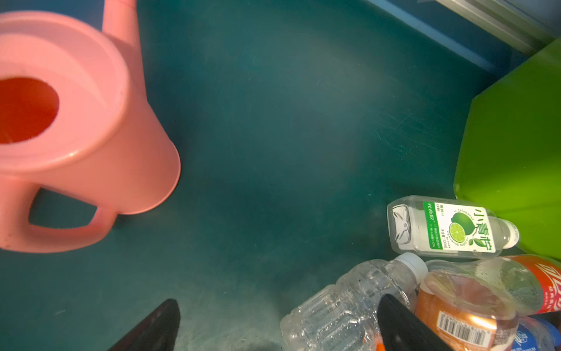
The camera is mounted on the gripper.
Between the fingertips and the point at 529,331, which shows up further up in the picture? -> the fingertips
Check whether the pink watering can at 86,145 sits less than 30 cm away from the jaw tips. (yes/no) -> yes
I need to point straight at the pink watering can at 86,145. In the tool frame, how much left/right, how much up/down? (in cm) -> left 10 cm and up 6 cm
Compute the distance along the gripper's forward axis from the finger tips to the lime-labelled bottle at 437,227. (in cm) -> ~12 cm
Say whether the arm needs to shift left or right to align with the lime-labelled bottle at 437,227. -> right
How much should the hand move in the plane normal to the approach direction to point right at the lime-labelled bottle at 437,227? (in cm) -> right 19 cm and down 5 cm
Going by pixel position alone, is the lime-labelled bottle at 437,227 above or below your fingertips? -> above
